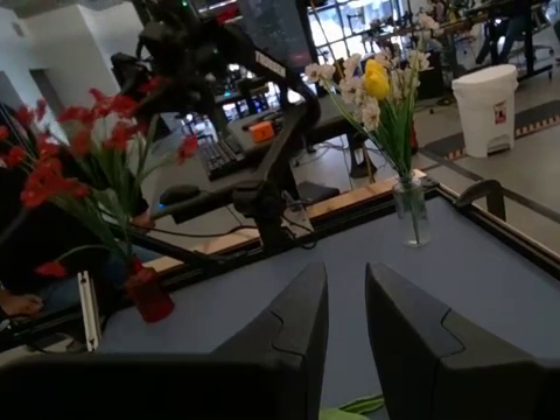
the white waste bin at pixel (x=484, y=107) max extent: 0.7 m.
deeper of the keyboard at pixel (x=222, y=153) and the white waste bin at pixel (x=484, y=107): The white waste bin.
